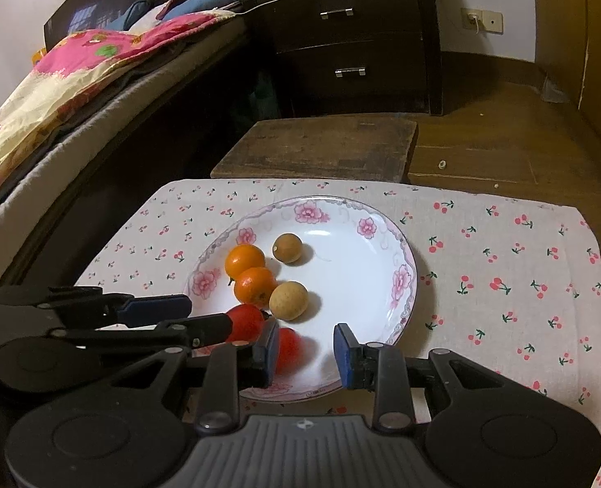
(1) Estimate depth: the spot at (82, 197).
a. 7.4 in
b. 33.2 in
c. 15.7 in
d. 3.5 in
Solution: c
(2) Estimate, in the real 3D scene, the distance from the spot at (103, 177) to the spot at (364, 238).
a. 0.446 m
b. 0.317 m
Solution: a
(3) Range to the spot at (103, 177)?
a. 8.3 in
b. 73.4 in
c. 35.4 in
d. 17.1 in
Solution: d
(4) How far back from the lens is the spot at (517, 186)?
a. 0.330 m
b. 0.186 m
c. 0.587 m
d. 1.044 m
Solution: c
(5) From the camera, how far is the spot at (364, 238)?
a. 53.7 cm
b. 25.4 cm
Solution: b
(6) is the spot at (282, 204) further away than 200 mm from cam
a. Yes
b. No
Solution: a
